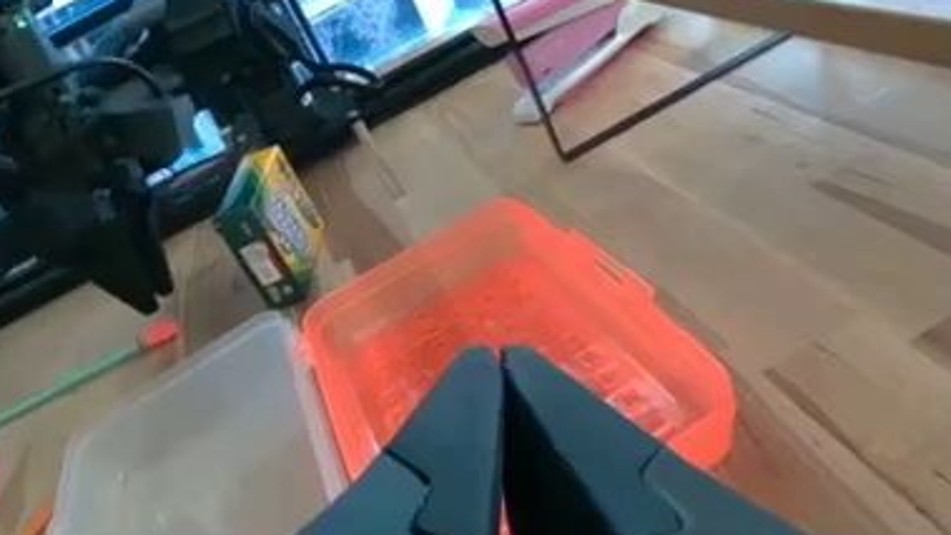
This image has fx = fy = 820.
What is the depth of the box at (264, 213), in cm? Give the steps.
Real size ≈ 8.6 cm
Endpoints: (236, 171), (309, 282)
Size in pixels = √((309 - 236)² + (282 - 171)²) = 133 px
Depth = focal length × real size / size in pixels = 820 × 8.6 / 133 = 53.0 cm
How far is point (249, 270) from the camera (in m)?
0.516
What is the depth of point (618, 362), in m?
0.351
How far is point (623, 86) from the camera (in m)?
0.590
